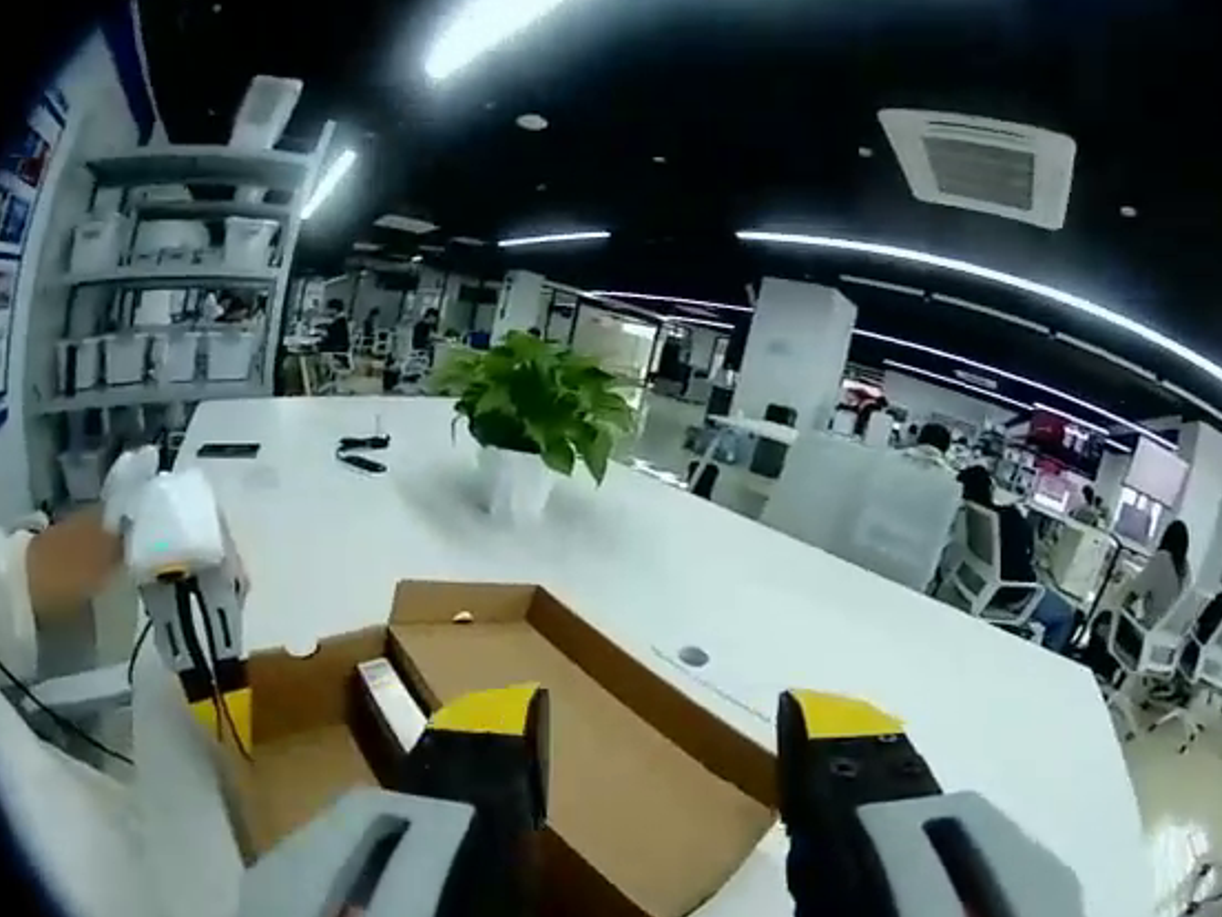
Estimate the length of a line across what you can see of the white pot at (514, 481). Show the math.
Physical size ≈ 12.7 cm
Opposite edges: (479, 480), (549, 492)
Size in pixels = √((549 − 479)² + (492 − 480)²) = 71 px
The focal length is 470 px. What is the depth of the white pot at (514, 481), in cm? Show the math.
Distance = focal length × physical size ÷ size in pixels = 470 × 12.7 ÷ 71 = 84.1 cm
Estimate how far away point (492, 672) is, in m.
0.32
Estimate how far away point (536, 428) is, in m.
0.71
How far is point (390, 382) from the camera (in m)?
4.65
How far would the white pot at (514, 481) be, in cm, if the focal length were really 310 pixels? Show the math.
Distance = focal length × physical size ÷ size in pixels = 310 × 12.7 ÷ 71 = 55.5 cm
